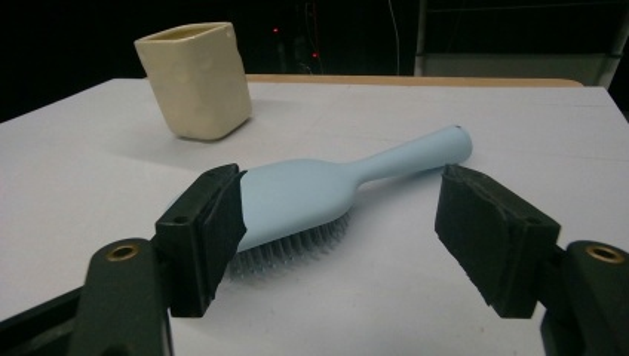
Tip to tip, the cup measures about 13 centimeters.
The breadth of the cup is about 9 centimeters.
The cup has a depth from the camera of 30 centimeters.
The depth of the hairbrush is 19 centimeters.
